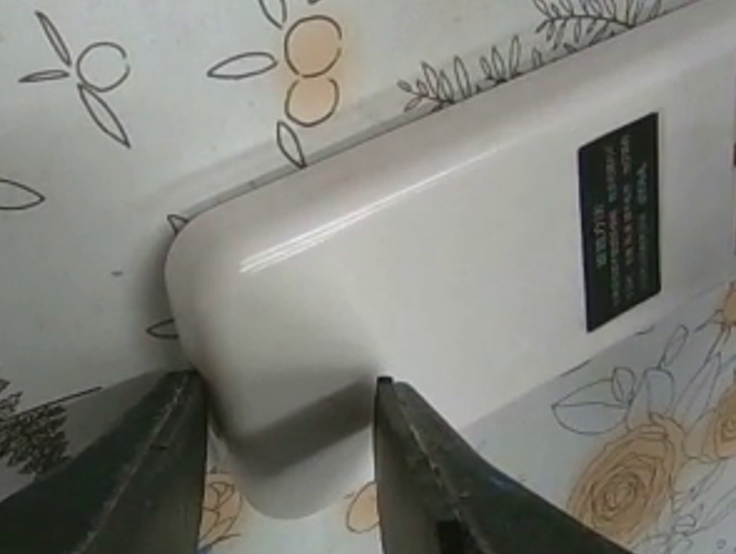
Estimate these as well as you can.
Judging by eye, the remote control at column 517, row 235 is 15.5 centimeters from the camera.
Of the point at column 585, row 96 and the point at column 410, row 393, the camera is farther from the point at column 585, row 96.
From where the picture was taken, the point at column 420, row 38 is about 15.1 centimeters away.
